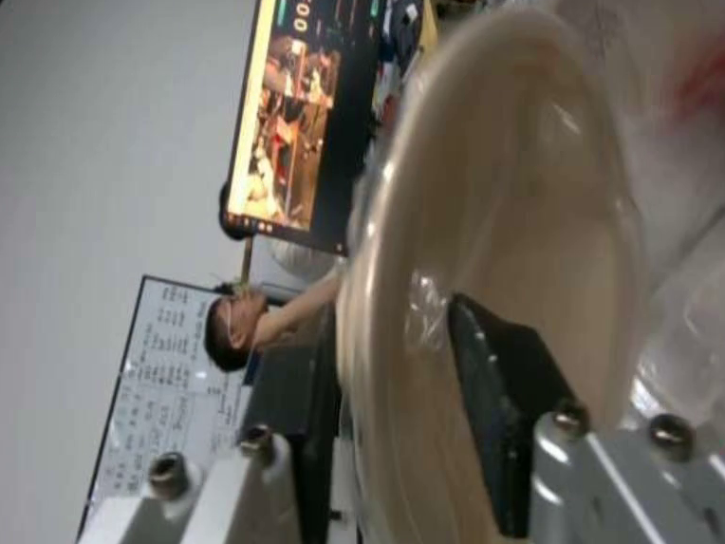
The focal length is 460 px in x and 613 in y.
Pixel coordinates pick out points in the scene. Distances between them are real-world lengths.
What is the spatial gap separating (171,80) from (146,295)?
1.504m

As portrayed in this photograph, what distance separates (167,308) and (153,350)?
0.232 m

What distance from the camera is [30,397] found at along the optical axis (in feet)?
7.460

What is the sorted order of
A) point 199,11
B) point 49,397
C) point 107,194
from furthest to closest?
point 199,11 > point 107,194 > point 49,397

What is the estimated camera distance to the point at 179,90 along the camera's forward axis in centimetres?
354.6

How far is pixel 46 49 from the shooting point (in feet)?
10.925

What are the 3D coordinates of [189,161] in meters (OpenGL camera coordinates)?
(-1.228, 0.584, -3.274)

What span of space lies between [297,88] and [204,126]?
2410 millimetres

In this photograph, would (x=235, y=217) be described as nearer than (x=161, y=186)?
Yes

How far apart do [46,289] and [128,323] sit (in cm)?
47.1

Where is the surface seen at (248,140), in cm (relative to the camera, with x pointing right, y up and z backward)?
(-31.7, 27.2, -128.8)

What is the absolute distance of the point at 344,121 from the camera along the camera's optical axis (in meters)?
1.334

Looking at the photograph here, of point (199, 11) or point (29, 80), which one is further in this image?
point (199, 11)

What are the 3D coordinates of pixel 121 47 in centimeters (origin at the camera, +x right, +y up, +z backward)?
(-185.2, 129.2, -355.4)

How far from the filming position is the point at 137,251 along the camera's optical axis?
2831 millimetres

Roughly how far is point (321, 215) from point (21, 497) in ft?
6.235

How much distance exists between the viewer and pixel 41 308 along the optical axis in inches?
98.14

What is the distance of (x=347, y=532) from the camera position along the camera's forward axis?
265.9 centimetres

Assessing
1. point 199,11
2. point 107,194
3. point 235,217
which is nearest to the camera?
point 235,217

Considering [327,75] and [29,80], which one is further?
[29,80]

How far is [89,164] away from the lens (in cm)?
300.5

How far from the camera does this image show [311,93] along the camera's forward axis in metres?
1.319

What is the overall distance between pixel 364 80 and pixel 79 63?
298.8 cm
